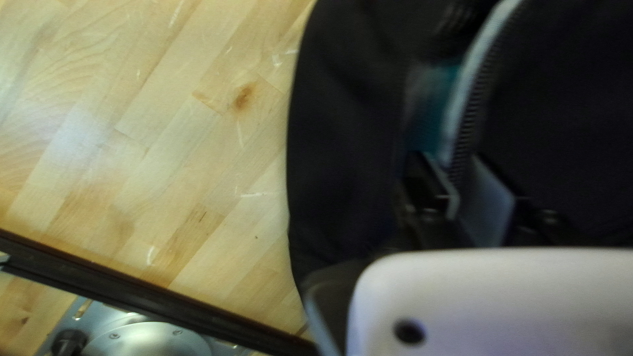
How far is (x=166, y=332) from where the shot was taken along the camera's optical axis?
34.4 centimetres

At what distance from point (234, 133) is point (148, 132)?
64mm

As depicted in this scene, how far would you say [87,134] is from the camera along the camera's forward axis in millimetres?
253

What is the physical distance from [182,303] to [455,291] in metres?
0.32

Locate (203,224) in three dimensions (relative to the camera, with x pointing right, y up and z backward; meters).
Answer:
(-0.096, -0.047, -0.312)

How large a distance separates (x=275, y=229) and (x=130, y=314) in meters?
0.16

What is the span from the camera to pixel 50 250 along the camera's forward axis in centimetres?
28.6

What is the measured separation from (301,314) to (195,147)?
9.15 inches

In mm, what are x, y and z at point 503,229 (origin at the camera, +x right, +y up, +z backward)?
(72, -21, -129)

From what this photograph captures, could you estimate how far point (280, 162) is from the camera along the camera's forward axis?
0.30m

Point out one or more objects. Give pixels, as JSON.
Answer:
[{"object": "backpack", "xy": [349, 132]}]

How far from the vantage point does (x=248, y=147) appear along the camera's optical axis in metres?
0.29

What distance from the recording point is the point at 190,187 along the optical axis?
0.29 meters

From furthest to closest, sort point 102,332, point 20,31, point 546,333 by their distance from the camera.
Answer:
point 102,332
point 20,31
point 546,333

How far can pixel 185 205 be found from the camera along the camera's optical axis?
29.8 cm

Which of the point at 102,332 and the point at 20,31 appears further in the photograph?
the point at 102,332

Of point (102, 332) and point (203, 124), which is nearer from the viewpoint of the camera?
point (203, 124)

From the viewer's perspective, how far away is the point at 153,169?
277mm
